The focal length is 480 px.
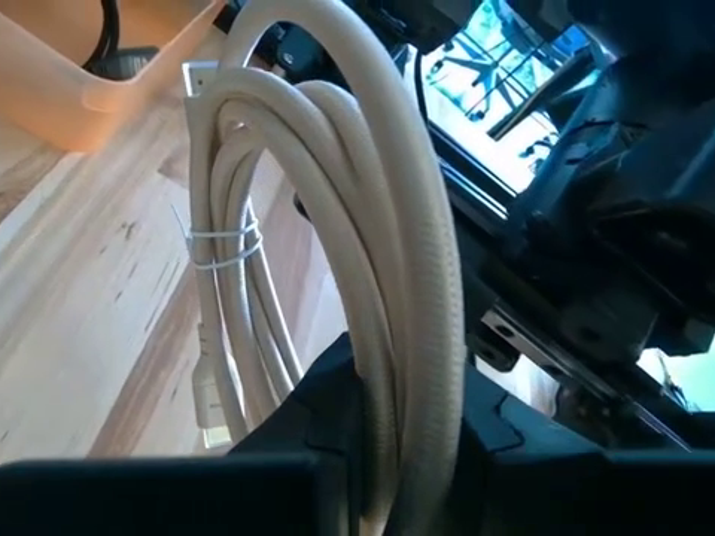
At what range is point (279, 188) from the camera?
36.2 cm

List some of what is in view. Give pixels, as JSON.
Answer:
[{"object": "tie", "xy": [219, 235]}]

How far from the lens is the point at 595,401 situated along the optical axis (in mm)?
161

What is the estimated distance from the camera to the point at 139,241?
0.273 meters

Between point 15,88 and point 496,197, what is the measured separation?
0.447 metres

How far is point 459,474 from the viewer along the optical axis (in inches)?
2.73

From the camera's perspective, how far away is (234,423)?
14.1 centimetres

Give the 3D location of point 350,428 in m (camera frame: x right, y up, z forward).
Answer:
(-0.001, -0.022, 0.065)

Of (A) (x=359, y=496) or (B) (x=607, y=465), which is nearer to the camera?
(B) (x=607, y=465)

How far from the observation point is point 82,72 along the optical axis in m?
0.222

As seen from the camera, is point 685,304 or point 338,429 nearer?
point 338,429

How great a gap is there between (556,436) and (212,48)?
16.05 inches

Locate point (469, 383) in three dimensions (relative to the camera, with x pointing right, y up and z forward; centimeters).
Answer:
(1.8, -1.9, 7.9)

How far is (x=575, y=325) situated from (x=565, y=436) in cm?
9.8

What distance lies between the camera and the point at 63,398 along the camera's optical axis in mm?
212

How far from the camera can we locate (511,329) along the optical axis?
16.0 cm

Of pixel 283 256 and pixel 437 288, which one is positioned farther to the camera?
pixel 283 256

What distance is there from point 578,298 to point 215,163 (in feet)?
0.379
